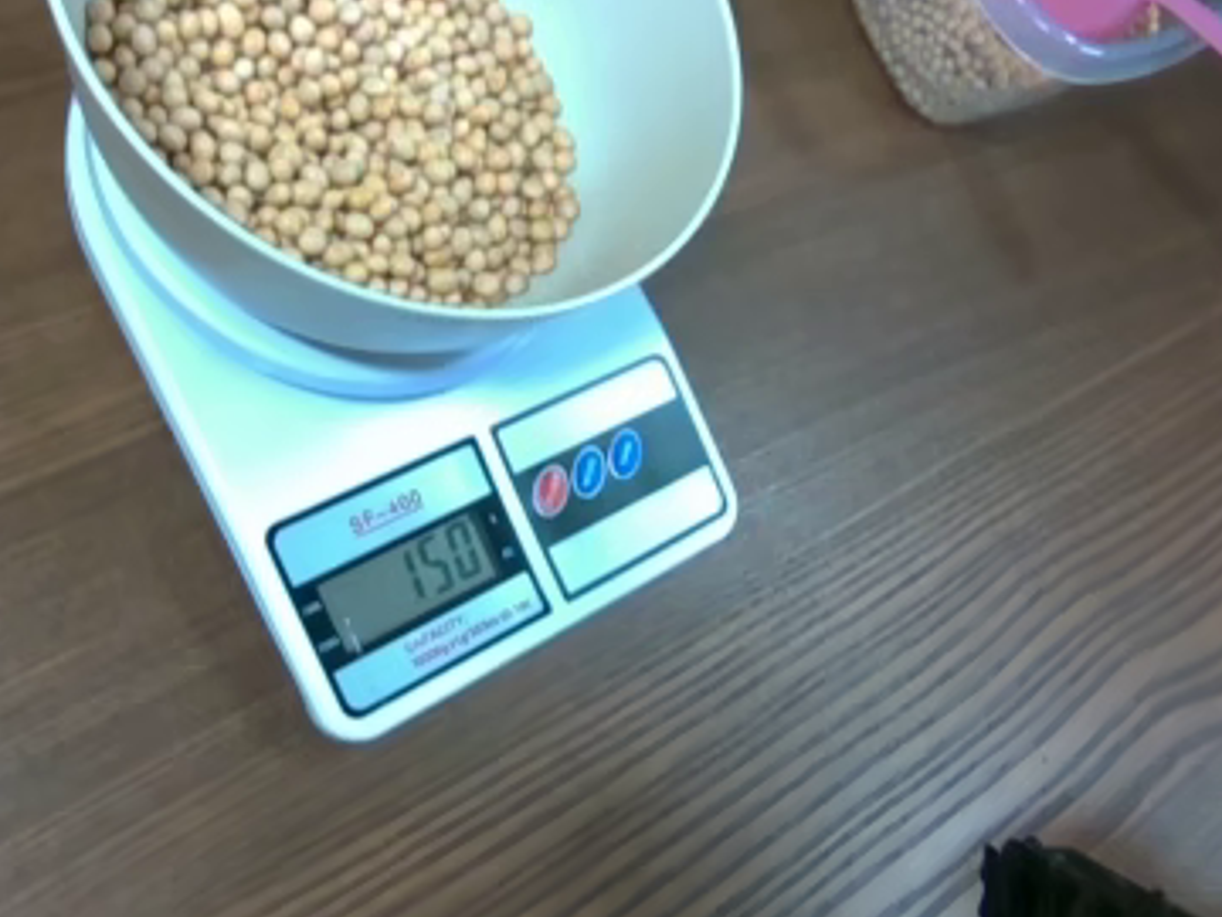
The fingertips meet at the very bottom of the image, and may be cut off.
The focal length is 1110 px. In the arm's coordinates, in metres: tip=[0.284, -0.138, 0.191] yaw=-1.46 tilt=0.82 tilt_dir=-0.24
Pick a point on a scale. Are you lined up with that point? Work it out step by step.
Scale: at (449, 494)
Going straight down, the gripper lands at: (216, 855)
Error right in the image ≈ 0.053 m
Error up in the image ≈ 0.097 m
Image right, in the arm's axes = (cos(yaw), sin(yaw)) = (cos(-1.46), sin(-1.46)) = (0.111, -0.994)
Image up, in the arm's axes = (-sin(yaw), cos(yaw)) = (0.994, 0.111)
Move = error right × image right + error up × image up = 0.053 × (0.111, -0.994) + 0.097 × (0.994, 0.111) = (0.102, -0.042) m
Goal = tip + move = (0.284, -0.138) + (0.102, -0.042) = (0.386, -0.180) m
Distance to move = √(0.102² + (-0.042)²) = 0.110 m
Lined up (within 0.02 m)? 0.110 ≥ 0.02, so no
